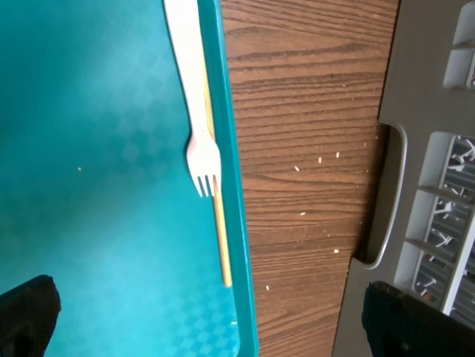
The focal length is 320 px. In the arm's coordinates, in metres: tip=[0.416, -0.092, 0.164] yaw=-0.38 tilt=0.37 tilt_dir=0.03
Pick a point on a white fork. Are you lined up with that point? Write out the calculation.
White fork: pixel (187, 62)
Going straight down, the gripper lands at: (137, 159)
Gap right in the image ≈ 0.037 m
Gap up in the image ≈ 0.069 m
Image right, in the arm's axes = (cos(yaw), sin(yaw)) = (cos(-0.38), sin(-0.38)) = (0.929, -0.371)
Image up, in the arm's axes = (-sin(yaw), cos(yaw)) = (0.371, 0.929)
Move = gap right × image right + gap up × image up = 0.037 × (0.929, -0.371) + 0.069 × (0.371, 0.929) = (0.060, 0.050) m
Target = tip + move = (0.416, -0.092) + (0.060, 0.050) = (0.476, -0.042) m
Distance to move = √(0.060² + 0.050²) = 0.078 m
Lined up (within 0.02 m)? 0.078 ≥ 0.02, so no
